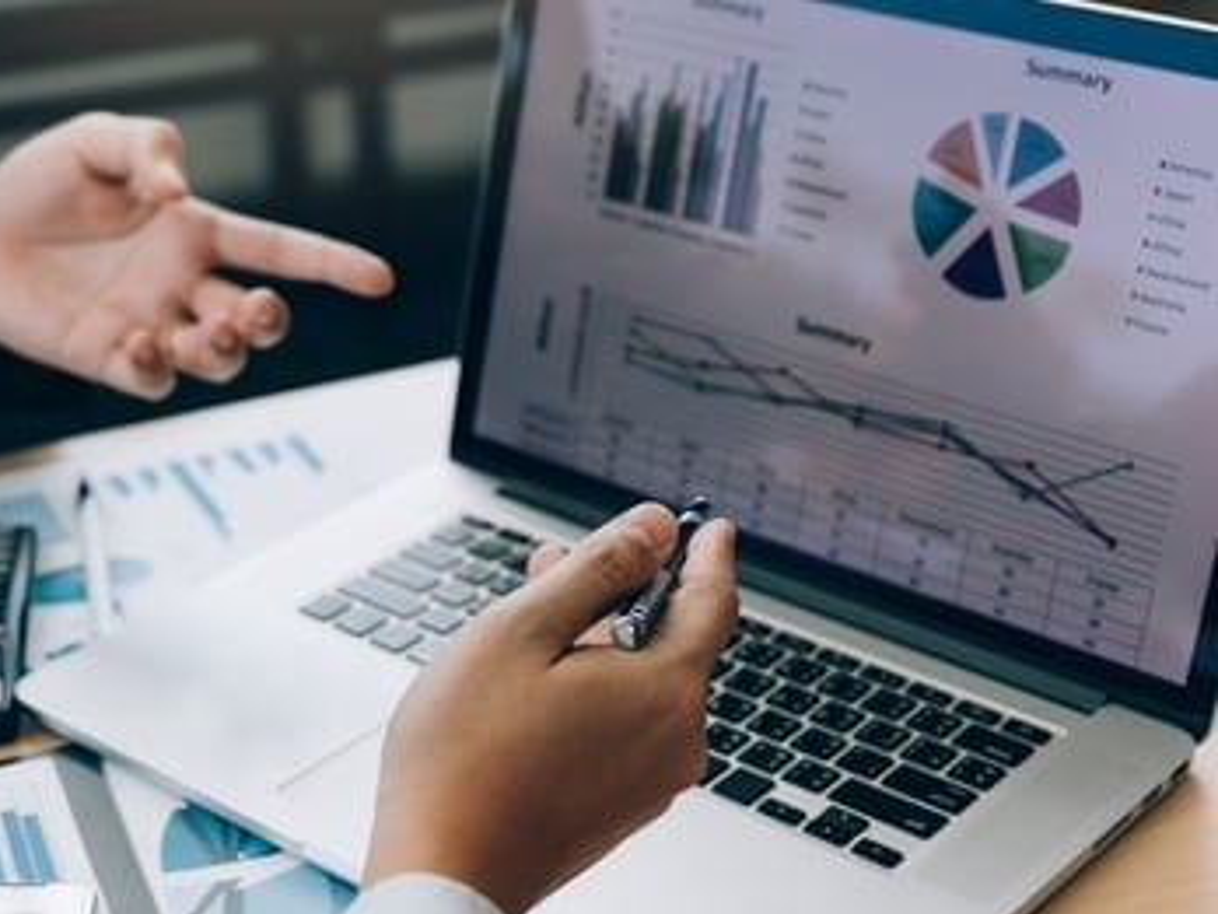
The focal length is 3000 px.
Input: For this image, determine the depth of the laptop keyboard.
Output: approximately 110.7 cm
